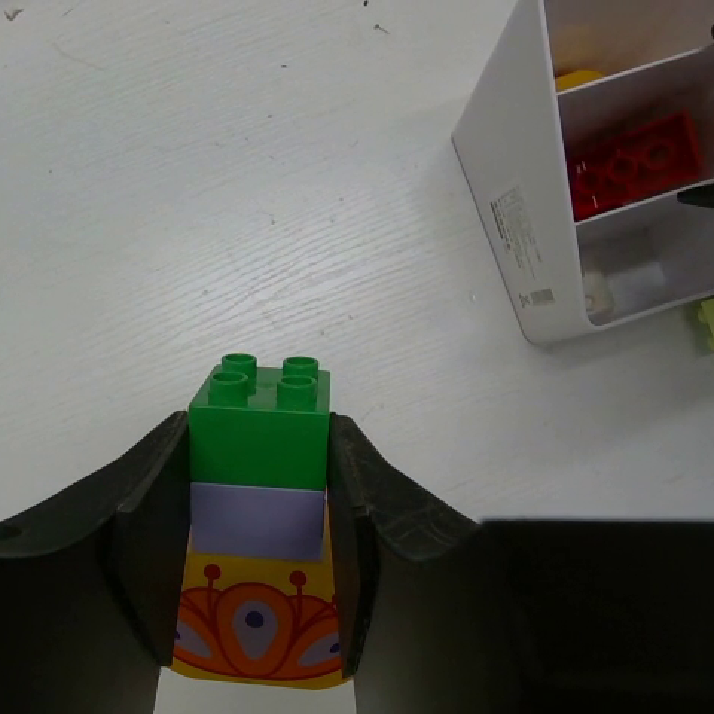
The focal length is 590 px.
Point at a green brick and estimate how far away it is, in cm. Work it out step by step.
Position in the image: (258, 420)
Edges: (189, 417), (327, 424)
Size in pixels = √((327 − 189)² + (424 − 417)²) = 138 px
Real size ≈ 3.1 cm
Distance = focal length × real size / size in pixels = 590 × 3.1 / 138 = 13.3 cm
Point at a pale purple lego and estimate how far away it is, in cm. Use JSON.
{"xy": [252, 521], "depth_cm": 13.7}
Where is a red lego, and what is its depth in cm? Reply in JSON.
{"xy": [652, 159], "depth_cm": 29.6}
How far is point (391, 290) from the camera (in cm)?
34.7
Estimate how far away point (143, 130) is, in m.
0.36
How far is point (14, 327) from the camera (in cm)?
34.9
